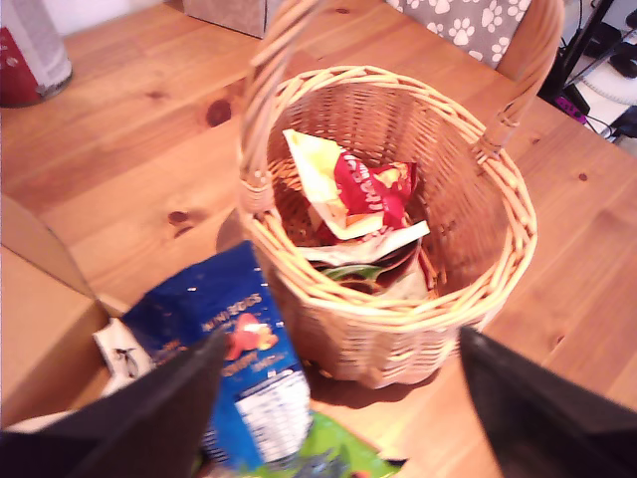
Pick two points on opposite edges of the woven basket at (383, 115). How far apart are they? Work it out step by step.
Physical size ≈ 17.7 cm
Opposite edges: (240, 166), (530, 201)
Apparent size = sqrt((530 - 240)^2 + (201 - 166)^2) = 292 px
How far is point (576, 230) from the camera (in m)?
0.422
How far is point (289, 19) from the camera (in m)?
0.188
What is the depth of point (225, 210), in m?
0.405
